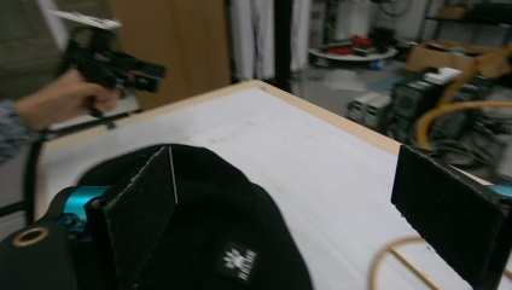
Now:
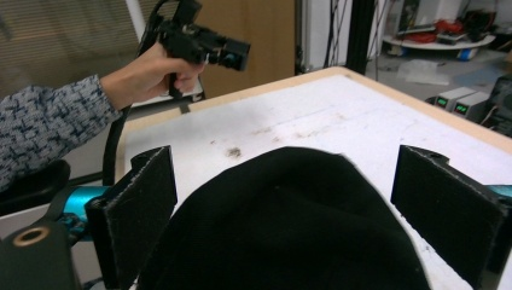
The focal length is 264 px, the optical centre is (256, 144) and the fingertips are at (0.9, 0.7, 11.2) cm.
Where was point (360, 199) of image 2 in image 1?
[217, 176]
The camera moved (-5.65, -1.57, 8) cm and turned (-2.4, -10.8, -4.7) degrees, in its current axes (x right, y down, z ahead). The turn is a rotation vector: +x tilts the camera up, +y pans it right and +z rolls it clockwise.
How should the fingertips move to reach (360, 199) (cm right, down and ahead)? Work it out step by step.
In image 1: (217, 176)
Lens distortion: small
Corrected for the turn = (217, 176) rotated by (2.4, 10.8, 4.7) degrees = (265, 163)
Disparity in x = 265 - 360 = -95 px
Pixels from centre = 265 - 256 = 9 px
Depth = (focal length * move right - pixels from centre * move ahead) / disparity = (264 * (-5.65) - 9 * 8) / (-95) = (-1491.6 - 72) / (-95) = -1563.6 / (-95) = 16.5 cm
Right of the camera = (x - centre x) * depth / focal length = (360 - 256) * 16.5 / 264 = 6.5 cm
Down from the camera = (y - centre y) * depth / focal length = (199 - 144) * 16.5 / 264 = 3.4 cm
Offset = (right, down, depth) - fingertips = (6.5, 3.4, 16.5) - (0.9, 0.7, 11.2) = (5.6, 2.7, 5.3) cm
Would the fingertips close on that exact spot? no
